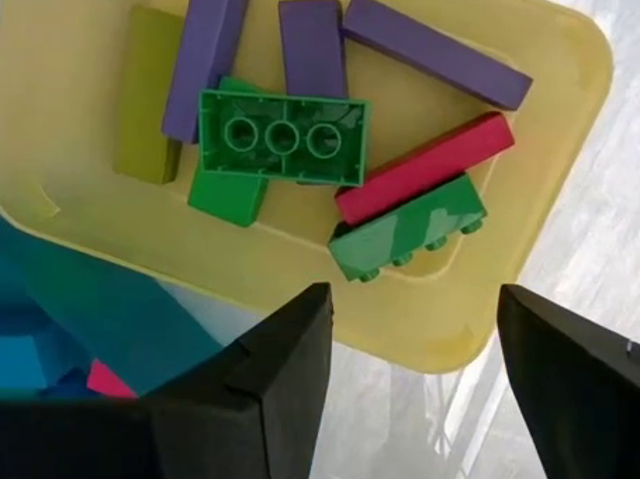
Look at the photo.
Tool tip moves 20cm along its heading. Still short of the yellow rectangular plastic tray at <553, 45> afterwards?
no

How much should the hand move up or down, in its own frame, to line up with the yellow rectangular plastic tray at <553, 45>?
up by 6.4cm

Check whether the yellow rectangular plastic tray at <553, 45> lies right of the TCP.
yes

